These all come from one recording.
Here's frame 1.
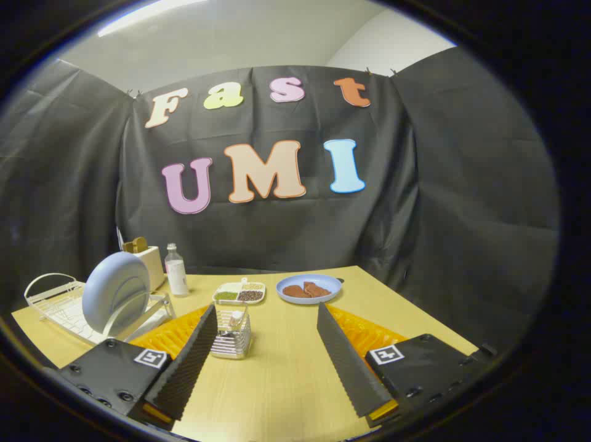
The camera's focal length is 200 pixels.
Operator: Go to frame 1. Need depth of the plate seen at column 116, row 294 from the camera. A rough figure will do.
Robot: Approximately 20 cm
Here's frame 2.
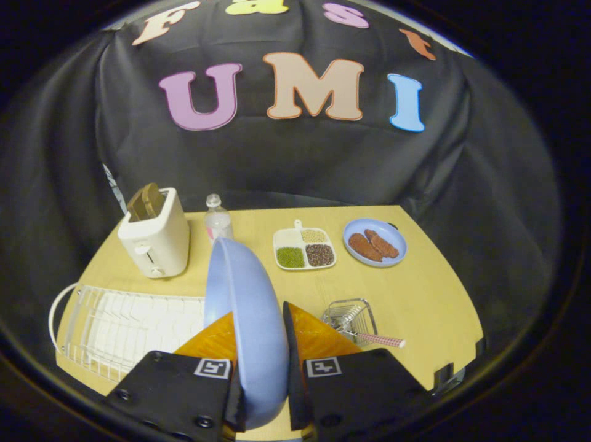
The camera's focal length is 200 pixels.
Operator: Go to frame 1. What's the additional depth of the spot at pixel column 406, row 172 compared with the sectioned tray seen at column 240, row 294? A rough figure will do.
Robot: Approximately 32 cm
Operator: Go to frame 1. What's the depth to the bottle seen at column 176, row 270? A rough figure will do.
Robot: Approximately 53 cm
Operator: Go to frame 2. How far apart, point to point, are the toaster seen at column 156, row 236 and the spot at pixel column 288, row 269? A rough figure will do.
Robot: Approximately 32 cm
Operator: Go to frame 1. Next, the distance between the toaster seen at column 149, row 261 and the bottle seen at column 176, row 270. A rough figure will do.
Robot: Approximately 14 cm
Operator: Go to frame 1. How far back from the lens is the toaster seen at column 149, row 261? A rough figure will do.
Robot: Approximately 56 cm
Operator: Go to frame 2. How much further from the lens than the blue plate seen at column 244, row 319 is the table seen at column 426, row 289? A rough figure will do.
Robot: Approximately 37 cm
